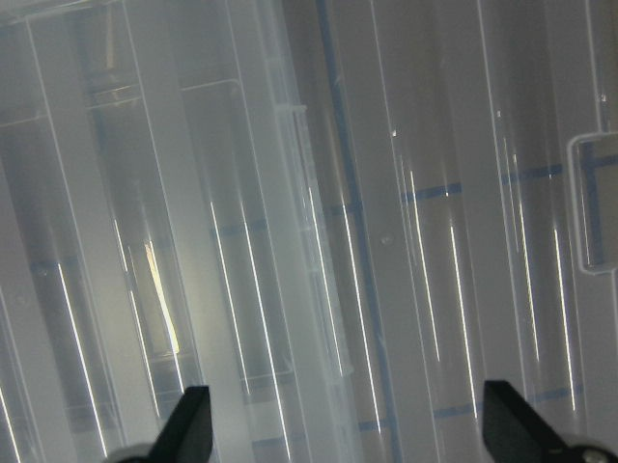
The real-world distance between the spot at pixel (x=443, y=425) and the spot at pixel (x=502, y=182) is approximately 27 centimeters.
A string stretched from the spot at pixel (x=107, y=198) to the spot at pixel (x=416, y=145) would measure 32 centimeters.
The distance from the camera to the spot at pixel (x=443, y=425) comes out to 49 centimeters.
